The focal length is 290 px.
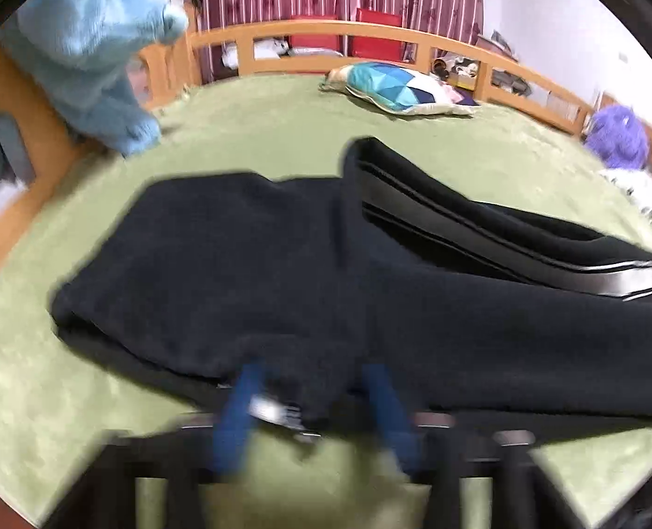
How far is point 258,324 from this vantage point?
0.145 metres

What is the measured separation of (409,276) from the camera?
15.7 cm

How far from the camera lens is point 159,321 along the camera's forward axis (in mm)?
148

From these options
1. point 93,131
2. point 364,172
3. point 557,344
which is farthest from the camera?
point 93,131

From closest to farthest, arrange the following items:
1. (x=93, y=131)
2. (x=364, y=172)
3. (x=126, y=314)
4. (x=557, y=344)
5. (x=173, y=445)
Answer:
(x=173, y=445) → (x=557, y=344) → (x=126, y=314) → (x=364, y=172) → (x=93, y=131)

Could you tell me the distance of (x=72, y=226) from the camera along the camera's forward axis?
259 millimetres

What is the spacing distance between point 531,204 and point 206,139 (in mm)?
534

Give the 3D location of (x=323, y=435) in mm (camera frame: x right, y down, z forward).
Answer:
(-1, 85, 125)

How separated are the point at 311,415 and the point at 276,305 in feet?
0.211

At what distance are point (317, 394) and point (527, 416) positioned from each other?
0.121 m

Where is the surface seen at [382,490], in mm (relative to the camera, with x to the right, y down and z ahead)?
(29, 107, 104)

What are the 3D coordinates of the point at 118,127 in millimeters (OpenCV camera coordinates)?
(-393, -281, 400)

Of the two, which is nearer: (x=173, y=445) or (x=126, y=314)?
(x=173, y=445)

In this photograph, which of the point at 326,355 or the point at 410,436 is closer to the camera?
the point at 410,436

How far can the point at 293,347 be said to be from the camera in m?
0.132

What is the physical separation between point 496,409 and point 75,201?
1.782ft

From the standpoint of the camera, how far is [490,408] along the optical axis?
4.75 inches

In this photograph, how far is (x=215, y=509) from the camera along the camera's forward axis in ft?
0.297

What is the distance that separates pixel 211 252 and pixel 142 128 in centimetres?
45.5

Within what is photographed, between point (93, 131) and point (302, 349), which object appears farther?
point (93, 131)

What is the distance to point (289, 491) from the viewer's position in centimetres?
10.3

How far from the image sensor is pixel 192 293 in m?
0.163

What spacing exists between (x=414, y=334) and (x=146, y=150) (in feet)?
1.786
